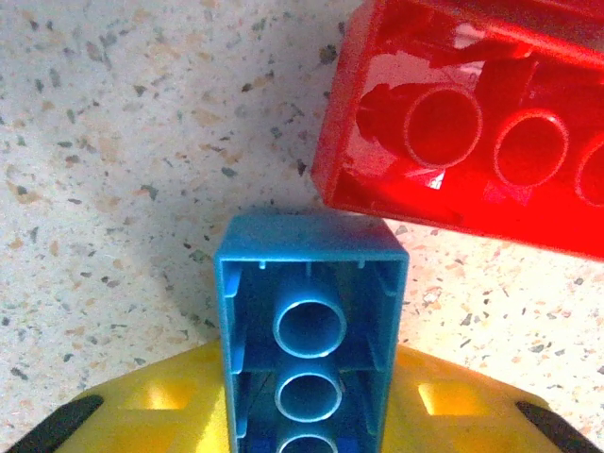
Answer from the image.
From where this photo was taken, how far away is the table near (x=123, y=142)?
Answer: Approximately 7.4cm.
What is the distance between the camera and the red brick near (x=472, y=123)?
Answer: Approximately 5.7cm.
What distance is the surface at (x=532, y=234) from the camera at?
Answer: Approximately 6.4cm.
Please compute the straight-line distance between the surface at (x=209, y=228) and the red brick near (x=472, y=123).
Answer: Approximately 5.6cm.
